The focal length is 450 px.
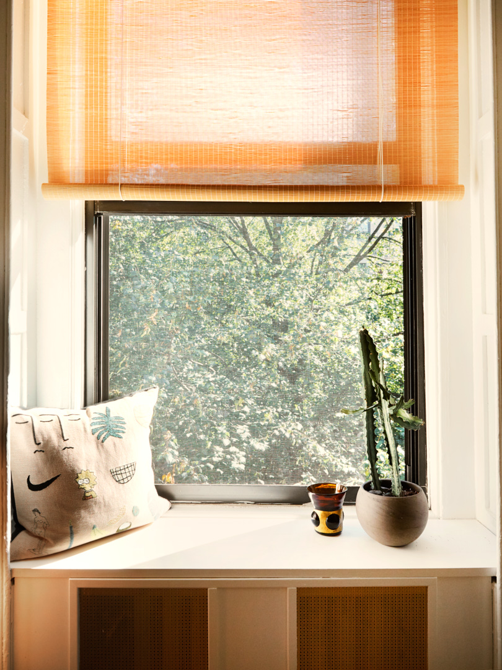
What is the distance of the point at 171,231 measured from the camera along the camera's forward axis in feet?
5.13

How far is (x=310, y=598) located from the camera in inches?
46.0

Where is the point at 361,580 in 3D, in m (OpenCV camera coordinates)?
(0.28, 0.63, 1.15)

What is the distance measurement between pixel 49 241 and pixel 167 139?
0.52 m

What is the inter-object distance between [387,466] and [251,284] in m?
0.79

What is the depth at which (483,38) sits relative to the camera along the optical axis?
1.40m

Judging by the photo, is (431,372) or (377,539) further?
(431,372)

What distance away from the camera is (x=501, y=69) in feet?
3.80

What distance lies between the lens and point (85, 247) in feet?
5.14

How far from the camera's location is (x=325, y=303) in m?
1.56

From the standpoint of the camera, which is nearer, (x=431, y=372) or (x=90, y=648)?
(x=90, y=648)

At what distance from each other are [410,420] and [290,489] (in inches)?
20.7

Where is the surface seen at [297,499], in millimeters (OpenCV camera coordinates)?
(162, 568, 1556)

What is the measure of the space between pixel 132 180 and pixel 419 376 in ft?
3.79

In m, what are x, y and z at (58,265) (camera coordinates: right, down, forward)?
(-0.65, -0.23, 1.52)

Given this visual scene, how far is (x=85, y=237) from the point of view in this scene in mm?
1563

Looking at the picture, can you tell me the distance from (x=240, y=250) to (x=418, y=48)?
0.85 meters

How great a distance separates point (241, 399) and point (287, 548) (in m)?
0.50

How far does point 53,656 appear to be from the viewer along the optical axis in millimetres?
1173

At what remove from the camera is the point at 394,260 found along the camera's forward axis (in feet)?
5.13
